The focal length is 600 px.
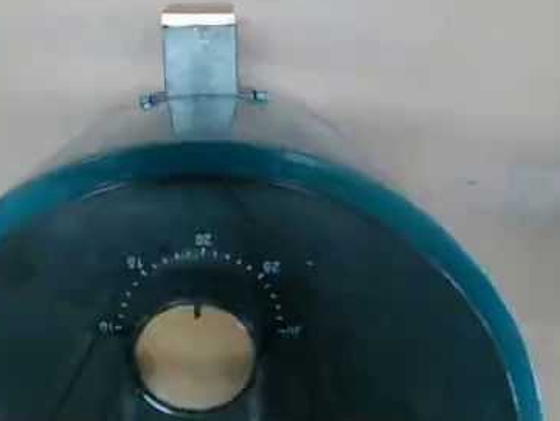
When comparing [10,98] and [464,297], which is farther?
[10,98]

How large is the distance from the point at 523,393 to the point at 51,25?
35.5 cm

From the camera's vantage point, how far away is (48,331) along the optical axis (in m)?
0.17

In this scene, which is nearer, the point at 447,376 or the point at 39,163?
the point at 447,376

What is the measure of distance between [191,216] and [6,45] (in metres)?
0.30

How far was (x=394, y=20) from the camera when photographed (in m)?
0.41

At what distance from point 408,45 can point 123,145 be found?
0.30 m

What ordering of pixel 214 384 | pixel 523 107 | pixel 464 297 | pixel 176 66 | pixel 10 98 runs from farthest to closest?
pixel 523 107, pixel 10 98, pixel 176 66, pixel 464 297, pixel 214 384

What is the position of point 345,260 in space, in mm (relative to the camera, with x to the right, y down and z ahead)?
(18, 14, 173)

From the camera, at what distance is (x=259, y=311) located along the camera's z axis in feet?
0.56

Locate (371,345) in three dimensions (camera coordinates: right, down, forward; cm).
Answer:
(2.6, 3.9, 18.1)

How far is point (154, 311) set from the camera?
155 mm

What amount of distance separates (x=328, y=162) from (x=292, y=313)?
0.146ft

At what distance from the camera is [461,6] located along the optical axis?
41.4 cm

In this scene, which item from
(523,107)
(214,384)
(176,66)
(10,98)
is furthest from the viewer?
(523,107)

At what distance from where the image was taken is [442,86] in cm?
42.6

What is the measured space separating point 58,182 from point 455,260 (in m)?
0.12

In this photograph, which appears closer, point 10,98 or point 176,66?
point 176,66

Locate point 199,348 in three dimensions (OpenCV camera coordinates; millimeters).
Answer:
(-21, 35, 155)

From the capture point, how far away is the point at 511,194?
1.476 ft

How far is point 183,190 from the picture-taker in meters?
0.16

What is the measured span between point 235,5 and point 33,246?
0.28 meters

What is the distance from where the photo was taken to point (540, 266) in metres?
0.47
